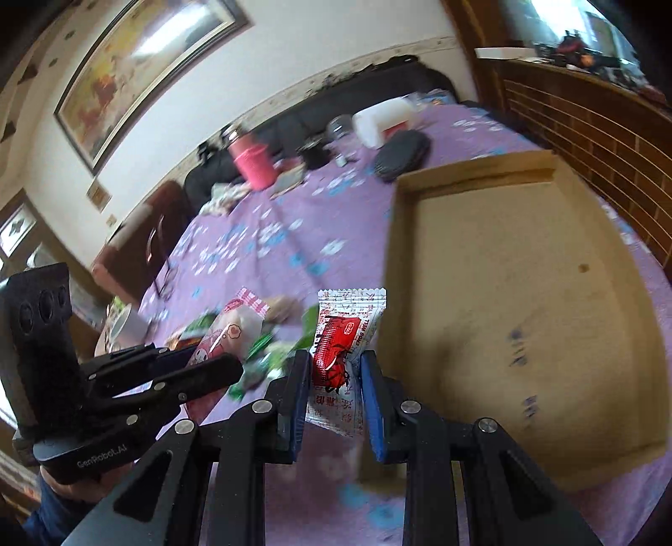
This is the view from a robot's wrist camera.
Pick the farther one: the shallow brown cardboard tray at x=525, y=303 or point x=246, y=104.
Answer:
point x=246, y=104
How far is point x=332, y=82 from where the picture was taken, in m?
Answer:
about 1.2 m
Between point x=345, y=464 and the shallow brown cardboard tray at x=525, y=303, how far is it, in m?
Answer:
about 0.2 m
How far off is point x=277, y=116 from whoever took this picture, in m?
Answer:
about 1.3 m
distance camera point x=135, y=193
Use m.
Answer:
about 1.7 m
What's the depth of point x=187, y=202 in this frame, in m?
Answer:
about 1.6 m
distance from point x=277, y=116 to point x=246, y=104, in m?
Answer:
about 0.3 m
